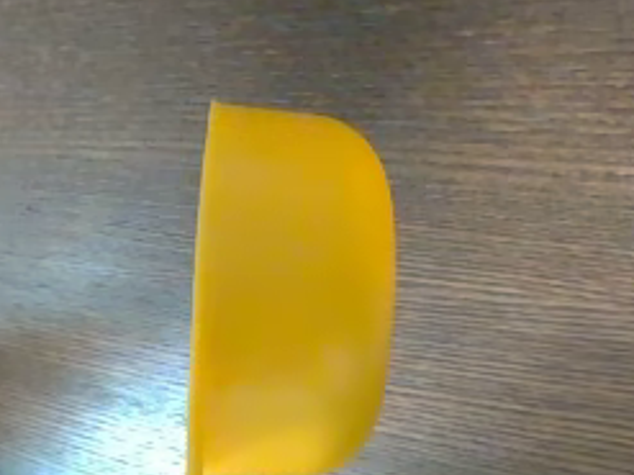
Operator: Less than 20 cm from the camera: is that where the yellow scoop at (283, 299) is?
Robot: Yes
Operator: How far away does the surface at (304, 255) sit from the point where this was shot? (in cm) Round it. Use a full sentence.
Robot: The picture puts the surface at (304, 255) at a depth of 10 cm.
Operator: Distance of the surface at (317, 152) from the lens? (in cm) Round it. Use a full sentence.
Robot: Relative to the camera, the surface at (317, 152) sits at a depth of 11 cm.
